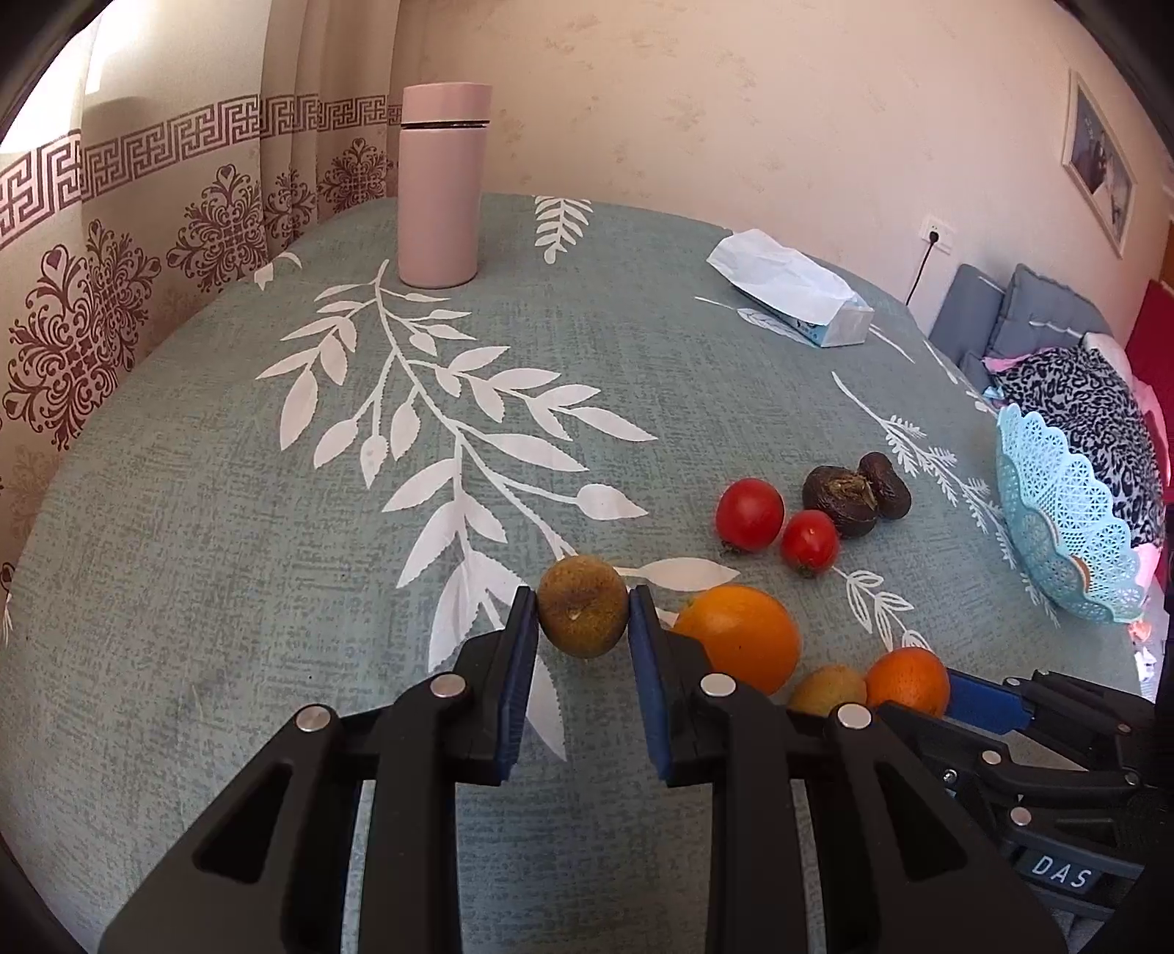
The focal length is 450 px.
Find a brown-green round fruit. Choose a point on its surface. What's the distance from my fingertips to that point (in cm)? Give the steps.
Where the fingertips would meet: at (581, 602), depth ≈ 13.1 cm
Brown-green round fruit: at (582, 616), depth ≈ 11.0 cm
Forward = object depth - fingertip depth = 11.0 - 13.1 = -2.1 cm
Right of the fingertips ≈ 0.0 cm
Down from the fingertips ≈ -0.2 cm
Distance = sqrt(forward^2 + right^2 + down^2) = sqrt((-2.1)^2 + 0.0^2 + (-0.2)^2) = 2.1 cm
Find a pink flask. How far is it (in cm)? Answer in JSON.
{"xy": [441, 183], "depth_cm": 24.8}
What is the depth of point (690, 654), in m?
0.09
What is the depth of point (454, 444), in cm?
19.1
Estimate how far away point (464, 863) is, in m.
0.08
